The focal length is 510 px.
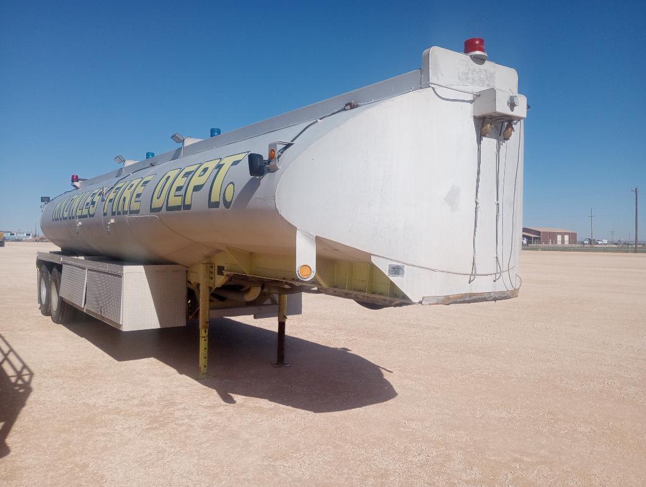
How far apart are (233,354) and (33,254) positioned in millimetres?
36586

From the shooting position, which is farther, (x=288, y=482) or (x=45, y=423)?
(x=45, y=423)

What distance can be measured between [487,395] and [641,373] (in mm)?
2717

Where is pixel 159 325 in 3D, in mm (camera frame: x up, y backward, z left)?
(-1096, -6785, 2174)

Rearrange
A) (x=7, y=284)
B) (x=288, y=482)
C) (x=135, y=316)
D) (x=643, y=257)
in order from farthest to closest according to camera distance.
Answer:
(x=643, y=257) → (x=7, y=284) → (x=135, y=316) → (x=288, y=482)

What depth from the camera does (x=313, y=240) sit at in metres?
4.34

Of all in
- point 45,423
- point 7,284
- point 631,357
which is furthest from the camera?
point 7,284

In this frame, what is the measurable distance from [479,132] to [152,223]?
4.34m

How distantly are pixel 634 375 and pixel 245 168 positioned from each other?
6.04 meters

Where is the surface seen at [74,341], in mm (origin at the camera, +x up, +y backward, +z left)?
(-1701, -8844, 4311)

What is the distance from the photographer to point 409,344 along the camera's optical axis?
8812 mm

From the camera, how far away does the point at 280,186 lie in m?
4.34

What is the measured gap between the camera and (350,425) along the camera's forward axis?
5.09 m

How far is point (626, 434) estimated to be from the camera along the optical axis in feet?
16.3

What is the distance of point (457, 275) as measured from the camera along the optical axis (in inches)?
180

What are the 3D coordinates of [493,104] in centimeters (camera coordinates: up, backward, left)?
(122, -446, -149)

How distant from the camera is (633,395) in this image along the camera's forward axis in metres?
6.20

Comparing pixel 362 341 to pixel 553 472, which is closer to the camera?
pixel 553 472

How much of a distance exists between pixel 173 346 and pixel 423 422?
16.2ft

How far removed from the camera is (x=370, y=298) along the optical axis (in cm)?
471

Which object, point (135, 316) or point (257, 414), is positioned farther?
point (135, 316)

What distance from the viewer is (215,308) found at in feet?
24.3

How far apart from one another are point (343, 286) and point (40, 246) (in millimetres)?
64749
